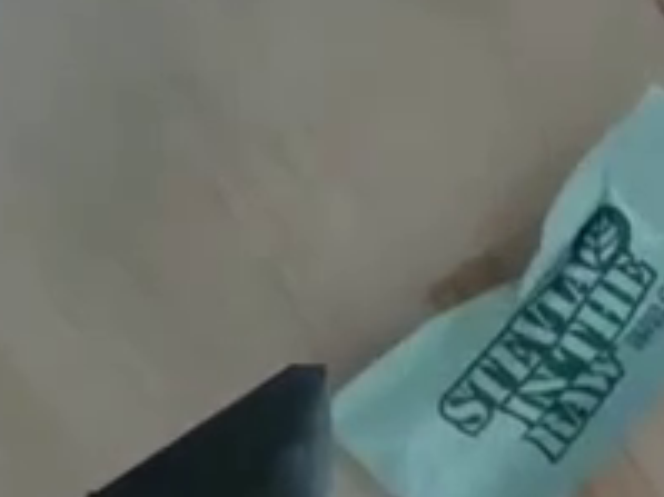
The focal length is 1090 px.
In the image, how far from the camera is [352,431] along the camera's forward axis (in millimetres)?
137

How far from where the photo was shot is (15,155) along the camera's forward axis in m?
0.143

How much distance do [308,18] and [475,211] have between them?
3.1 cm

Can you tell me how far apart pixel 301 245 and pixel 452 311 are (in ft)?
0.068

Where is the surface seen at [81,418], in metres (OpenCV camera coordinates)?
(-0.032, 0.022, 0.146)

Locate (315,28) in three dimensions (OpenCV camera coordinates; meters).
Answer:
(-0.002, -0.027, 0.135)

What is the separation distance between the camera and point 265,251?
0.139 m

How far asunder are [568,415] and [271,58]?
0.188 ft

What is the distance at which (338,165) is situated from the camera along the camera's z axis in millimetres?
136

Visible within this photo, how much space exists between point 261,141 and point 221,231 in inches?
0.49

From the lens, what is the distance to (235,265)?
0.460 ft

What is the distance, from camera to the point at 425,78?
0.133 metres

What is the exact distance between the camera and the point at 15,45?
0.142 meters

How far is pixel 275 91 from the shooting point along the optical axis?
13.7cm

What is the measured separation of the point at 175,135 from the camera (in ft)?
0.458

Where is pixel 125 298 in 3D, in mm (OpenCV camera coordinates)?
(-26, 6, 143)

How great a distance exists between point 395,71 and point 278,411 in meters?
0.055

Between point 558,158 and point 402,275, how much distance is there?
2.4cm
